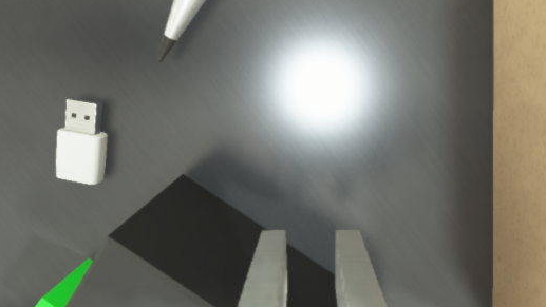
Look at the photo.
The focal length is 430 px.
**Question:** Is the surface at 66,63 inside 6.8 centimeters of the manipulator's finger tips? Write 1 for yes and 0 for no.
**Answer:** 0

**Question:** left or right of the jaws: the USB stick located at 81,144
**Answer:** Left

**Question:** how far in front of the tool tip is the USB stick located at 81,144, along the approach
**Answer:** 3.7 centimeters

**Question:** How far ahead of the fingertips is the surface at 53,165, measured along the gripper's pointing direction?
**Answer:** 4.6 centimeters

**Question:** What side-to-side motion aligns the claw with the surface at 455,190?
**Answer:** Right by 5.4 centimeters

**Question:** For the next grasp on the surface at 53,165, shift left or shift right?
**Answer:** Left

